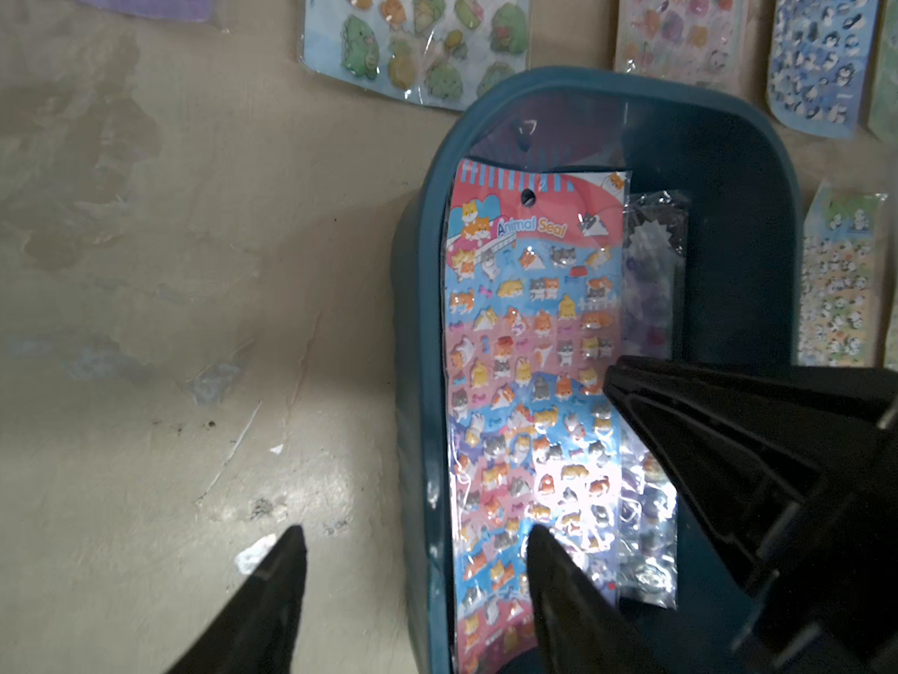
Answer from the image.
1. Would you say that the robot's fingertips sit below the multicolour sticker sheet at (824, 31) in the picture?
Yes.
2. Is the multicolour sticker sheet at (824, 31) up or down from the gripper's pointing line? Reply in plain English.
To aim directly at the multicolour sticker sheet at (824, 31), the end effector must shift, in its own frame, up.
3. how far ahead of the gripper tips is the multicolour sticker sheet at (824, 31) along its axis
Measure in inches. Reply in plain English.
Ignoring sideways offset, the multicolour sticker sheet at (824, 31) is ahead of the fingertips along the gripper's axis by 9.3 inches.
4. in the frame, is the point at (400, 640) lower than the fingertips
Yes.
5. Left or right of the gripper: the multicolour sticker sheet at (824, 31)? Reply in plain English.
With respect to the fingers, the multicolour sticker sheet at (824, 31) is located on the right.
